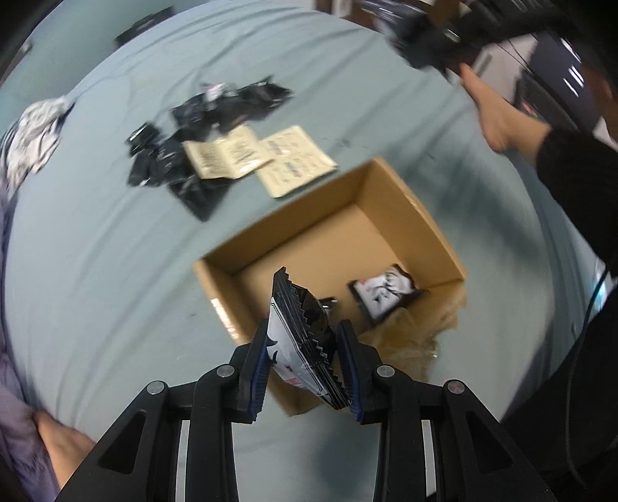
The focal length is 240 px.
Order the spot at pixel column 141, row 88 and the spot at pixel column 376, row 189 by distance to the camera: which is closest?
spot at pixel column 376, row 189

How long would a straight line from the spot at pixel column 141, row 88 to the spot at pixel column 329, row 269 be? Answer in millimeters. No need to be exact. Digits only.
529

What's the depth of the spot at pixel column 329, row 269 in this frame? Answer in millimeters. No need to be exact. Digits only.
240

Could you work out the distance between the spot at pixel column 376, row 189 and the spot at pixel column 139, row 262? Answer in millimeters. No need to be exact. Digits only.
274

